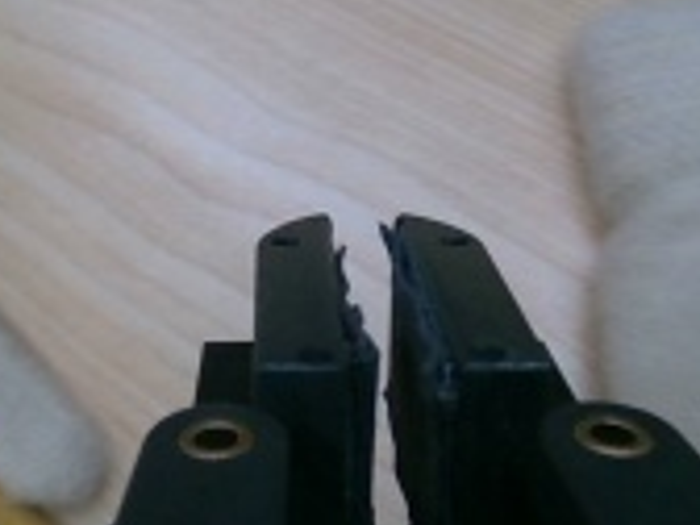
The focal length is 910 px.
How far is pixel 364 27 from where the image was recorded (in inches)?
8.96

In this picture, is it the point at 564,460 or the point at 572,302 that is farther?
the point at 572,302

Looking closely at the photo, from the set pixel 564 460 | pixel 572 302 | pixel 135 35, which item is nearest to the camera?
pixel 564 460

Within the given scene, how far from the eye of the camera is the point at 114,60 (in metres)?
0.223

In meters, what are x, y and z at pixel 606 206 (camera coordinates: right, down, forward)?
(0.055, -0.012, 0.201)

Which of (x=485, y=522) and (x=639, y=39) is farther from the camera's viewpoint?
(x=639, y=39)

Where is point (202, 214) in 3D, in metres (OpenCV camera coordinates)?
(-0.034, -0.011, 0.204)

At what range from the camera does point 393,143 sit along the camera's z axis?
21.2 cm

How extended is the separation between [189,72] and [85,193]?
0.134 feet

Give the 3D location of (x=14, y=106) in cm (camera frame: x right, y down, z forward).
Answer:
(-8.3, -3.9, 21.7)

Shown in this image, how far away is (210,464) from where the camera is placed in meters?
0.064

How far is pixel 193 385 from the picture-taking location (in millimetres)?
186

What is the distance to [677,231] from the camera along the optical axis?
0.190 m

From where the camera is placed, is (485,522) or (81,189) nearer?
(485,522)

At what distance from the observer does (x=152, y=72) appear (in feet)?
0.727

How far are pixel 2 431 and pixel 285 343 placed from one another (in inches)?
4.63

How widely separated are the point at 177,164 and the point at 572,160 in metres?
0.091

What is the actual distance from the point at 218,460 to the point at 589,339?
0.140 meters

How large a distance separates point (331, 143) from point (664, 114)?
7.3cm

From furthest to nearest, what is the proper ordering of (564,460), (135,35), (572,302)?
1. (135,35)
2. (572,302)
3. (564,460)

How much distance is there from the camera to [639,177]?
197mm

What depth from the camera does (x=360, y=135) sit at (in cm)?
21.3

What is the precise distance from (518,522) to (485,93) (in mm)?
157
